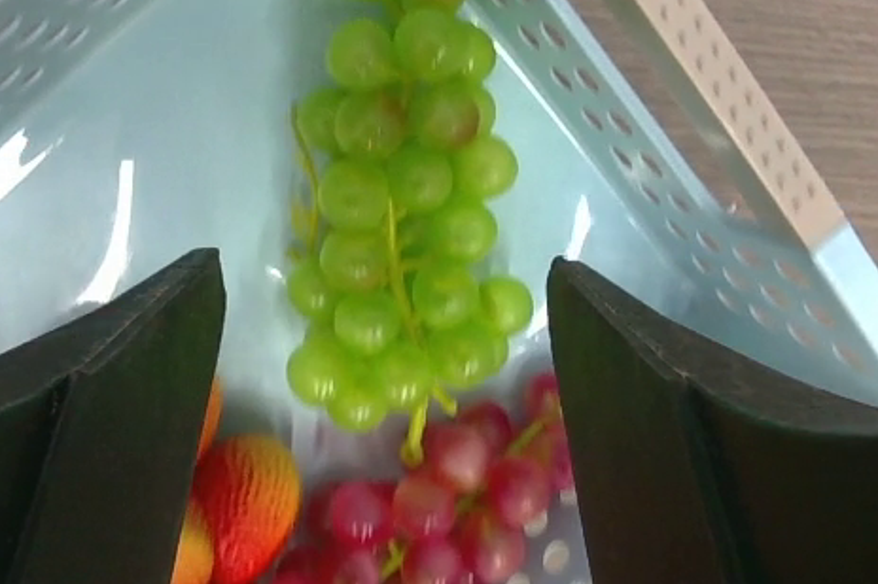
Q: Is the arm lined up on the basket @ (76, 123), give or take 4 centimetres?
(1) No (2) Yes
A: 1
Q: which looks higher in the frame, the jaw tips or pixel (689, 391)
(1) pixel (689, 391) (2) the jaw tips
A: 2
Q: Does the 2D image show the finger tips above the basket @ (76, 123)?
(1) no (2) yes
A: 1
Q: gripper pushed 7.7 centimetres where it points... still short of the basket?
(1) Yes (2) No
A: 2
